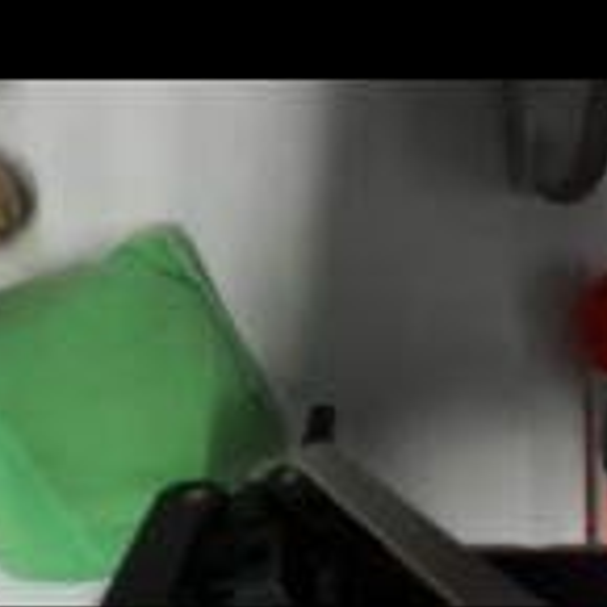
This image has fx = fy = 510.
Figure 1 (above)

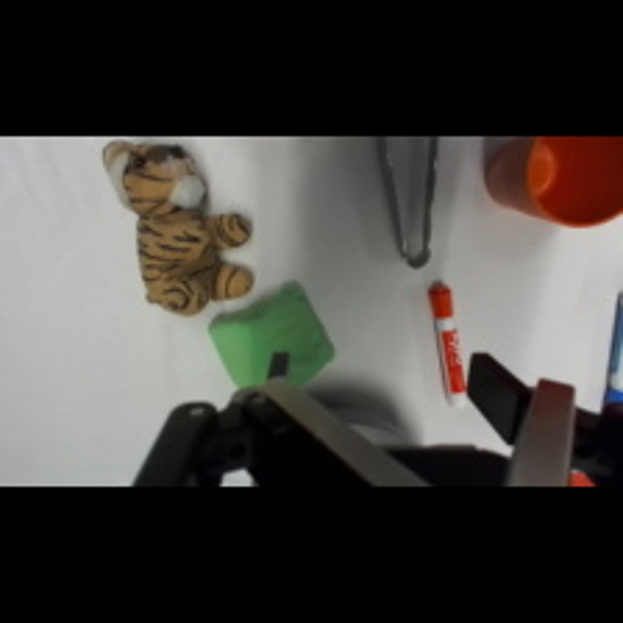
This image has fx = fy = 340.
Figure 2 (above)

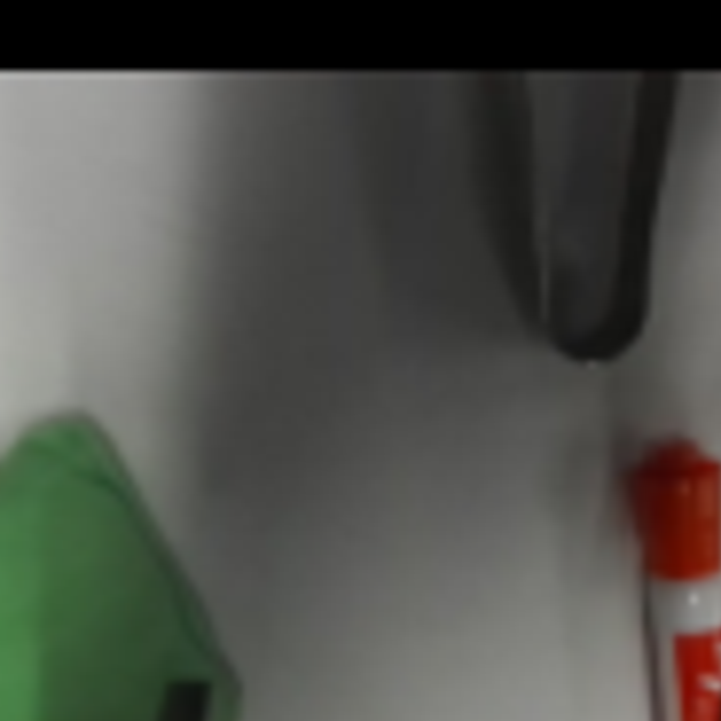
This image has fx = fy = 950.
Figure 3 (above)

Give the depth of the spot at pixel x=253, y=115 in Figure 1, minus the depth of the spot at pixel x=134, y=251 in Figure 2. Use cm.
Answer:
-16.7
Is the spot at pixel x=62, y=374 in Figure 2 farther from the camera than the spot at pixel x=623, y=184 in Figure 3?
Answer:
Yes
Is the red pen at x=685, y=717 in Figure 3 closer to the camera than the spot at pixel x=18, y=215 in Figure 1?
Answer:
No
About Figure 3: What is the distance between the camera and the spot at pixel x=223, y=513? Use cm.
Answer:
21.7
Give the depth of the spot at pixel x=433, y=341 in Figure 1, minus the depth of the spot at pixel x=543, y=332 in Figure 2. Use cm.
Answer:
-17.3
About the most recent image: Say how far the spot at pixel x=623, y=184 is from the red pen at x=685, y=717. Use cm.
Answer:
12.3
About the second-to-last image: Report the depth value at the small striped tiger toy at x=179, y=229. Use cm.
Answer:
24.2
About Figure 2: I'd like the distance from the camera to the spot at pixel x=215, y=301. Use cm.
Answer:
32.9
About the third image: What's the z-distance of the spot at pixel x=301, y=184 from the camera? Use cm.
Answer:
21.0
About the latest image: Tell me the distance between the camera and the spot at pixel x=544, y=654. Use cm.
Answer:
22.8
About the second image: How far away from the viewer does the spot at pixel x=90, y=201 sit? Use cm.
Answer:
30.1
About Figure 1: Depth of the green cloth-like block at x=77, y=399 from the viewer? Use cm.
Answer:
13.5
